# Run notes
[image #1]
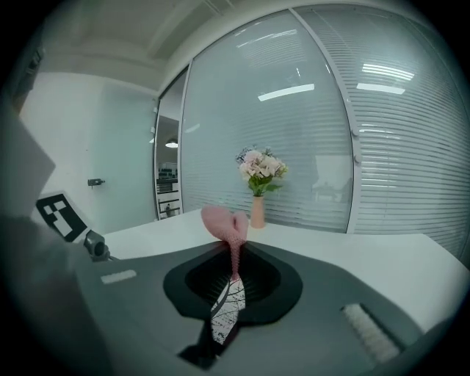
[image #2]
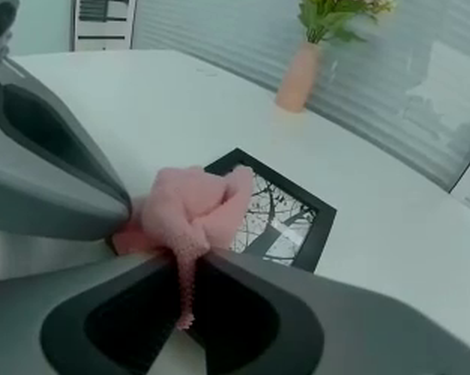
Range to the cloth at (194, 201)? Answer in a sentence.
The depth is 127 millimeters.
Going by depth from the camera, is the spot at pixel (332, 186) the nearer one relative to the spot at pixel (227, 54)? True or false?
true
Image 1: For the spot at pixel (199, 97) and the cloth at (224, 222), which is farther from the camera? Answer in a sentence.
The spot at pixel (199, 97), it's more distant.
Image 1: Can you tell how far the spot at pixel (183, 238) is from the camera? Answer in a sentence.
Its depth is about 336 millimeters.
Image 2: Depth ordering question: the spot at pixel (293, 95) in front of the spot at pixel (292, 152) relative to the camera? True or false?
false
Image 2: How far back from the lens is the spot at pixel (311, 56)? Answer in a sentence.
I'd estimate 342 millimeters.
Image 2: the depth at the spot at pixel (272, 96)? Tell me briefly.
Roughly 448 millimeters.
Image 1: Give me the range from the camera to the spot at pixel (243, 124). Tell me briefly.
About 523 millimeters.
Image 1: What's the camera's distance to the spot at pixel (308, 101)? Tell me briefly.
342 millimeters or so.
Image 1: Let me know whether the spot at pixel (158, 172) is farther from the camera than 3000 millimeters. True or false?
false
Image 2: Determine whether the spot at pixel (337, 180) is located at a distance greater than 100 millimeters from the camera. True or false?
true
